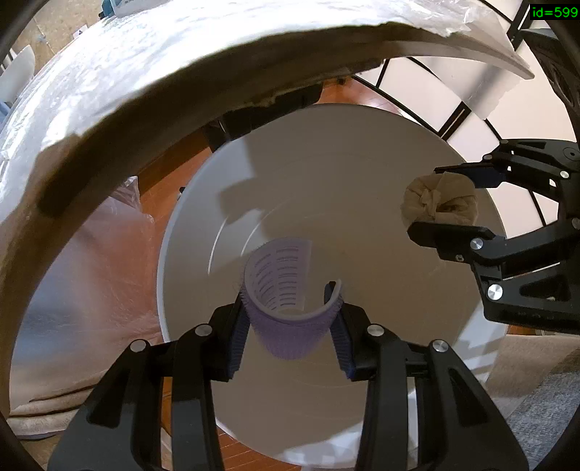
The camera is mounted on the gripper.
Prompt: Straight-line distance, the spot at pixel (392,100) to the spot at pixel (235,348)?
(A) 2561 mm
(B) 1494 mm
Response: (B)

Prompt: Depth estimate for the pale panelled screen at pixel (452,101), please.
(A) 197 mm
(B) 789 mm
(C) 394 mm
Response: (B)

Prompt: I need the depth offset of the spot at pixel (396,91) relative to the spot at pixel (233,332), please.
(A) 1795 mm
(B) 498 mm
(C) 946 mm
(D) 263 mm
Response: (C)

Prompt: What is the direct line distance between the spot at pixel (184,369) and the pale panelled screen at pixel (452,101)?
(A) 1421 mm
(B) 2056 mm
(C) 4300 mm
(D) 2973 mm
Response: (A)

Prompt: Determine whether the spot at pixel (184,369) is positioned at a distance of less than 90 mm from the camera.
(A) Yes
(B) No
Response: (A)

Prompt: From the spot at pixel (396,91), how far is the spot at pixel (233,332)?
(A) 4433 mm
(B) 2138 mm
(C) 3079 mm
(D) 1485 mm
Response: (D)

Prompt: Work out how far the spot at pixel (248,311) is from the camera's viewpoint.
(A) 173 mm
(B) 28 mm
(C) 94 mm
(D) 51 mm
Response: (C)

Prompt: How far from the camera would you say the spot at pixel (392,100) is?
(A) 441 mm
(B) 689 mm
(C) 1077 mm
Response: (C)

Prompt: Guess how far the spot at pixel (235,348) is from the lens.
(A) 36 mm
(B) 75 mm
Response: (B)

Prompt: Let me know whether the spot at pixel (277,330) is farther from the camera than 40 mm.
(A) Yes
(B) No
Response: (A)

